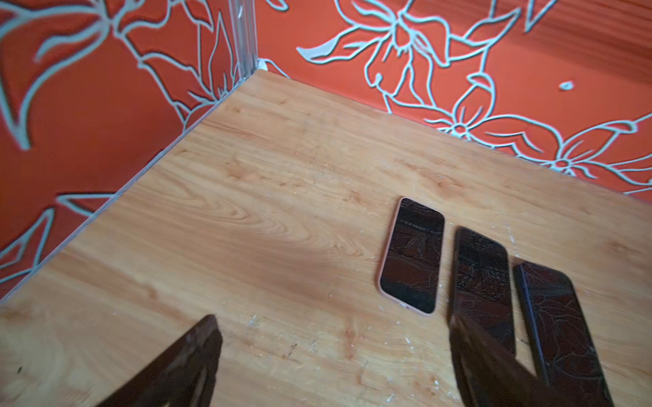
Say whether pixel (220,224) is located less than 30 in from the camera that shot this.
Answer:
yes
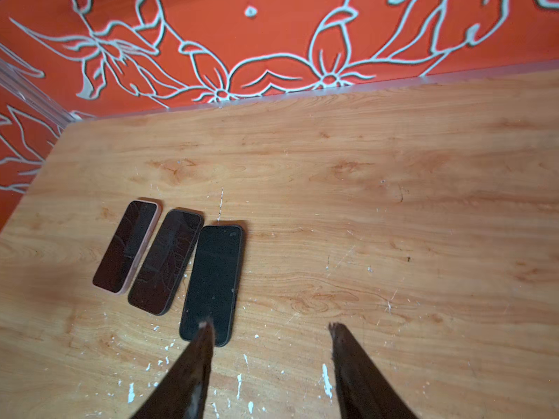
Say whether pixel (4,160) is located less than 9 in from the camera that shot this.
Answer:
no
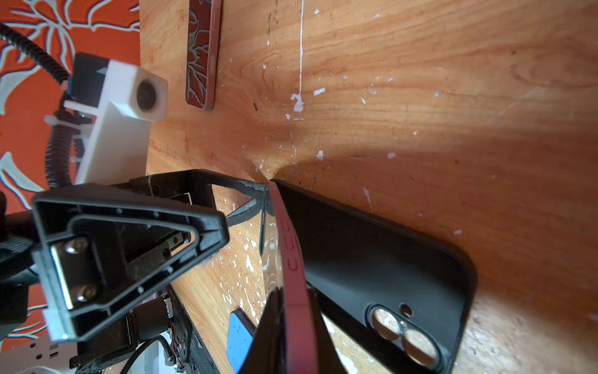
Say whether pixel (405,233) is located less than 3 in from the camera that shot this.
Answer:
no
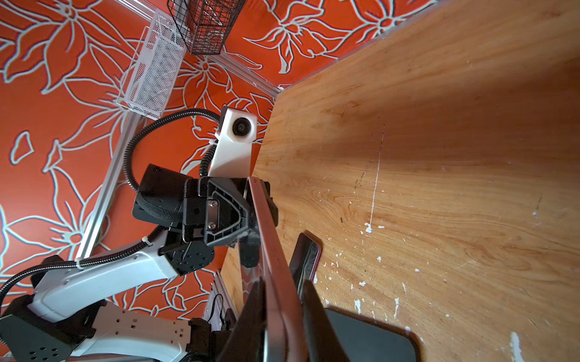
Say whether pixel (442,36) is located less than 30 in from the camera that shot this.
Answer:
yes
